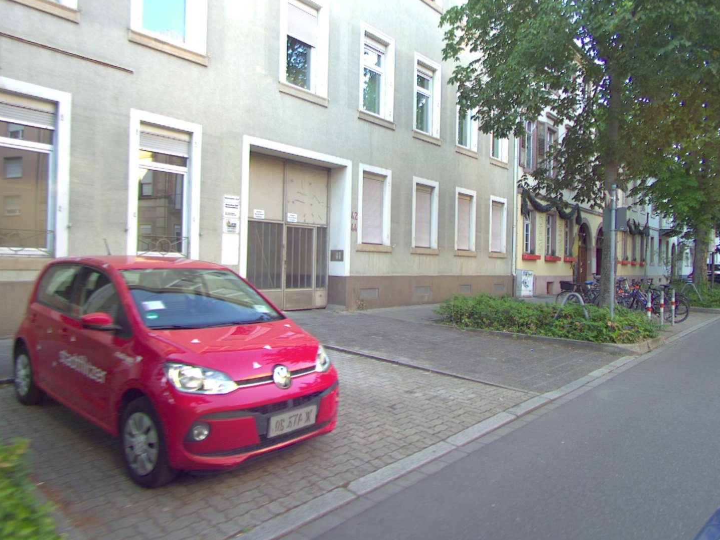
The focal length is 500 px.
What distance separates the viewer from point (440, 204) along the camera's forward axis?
16.3m

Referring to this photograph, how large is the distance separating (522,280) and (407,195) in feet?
26.1

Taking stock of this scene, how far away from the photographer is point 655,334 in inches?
403

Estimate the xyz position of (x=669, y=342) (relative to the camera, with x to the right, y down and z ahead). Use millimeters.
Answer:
(6427, 1435, 10684)

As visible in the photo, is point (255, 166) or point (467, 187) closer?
point (255, 166)

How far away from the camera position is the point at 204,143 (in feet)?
32.2

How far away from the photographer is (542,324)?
421 inches

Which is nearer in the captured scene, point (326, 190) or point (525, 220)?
point (326, 190)

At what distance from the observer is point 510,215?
20.1 metres

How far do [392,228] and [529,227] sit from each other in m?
9.94

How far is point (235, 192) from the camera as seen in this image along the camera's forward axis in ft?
34.0

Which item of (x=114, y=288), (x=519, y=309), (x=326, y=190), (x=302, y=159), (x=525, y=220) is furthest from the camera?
(x=525, y=220)

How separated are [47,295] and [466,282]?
14491 mm

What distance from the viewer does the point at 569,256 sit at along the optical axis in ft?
81.8

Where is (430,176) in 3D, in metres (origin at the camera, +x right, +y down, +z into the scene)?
(2.21, -2.85, 15.77)

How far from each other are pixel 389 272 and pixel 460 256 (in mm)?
3992

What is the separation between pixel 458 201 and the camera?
17.1 meters

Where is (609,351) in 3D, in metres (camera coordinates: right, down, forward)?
(4.41, 1.38, 9.07)

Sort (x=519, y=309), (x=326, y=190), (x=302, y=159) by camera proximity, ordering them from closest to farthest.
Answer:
(x=519, y=309)
(x=302, y=159)
(x=326, y=190)

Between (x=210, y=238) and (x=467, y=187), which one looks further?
(x=467, y=187)

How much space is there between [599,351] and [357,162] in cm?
730

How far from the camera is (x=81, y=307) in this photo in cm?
419

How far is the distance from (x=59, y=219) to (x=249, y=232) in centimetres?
424
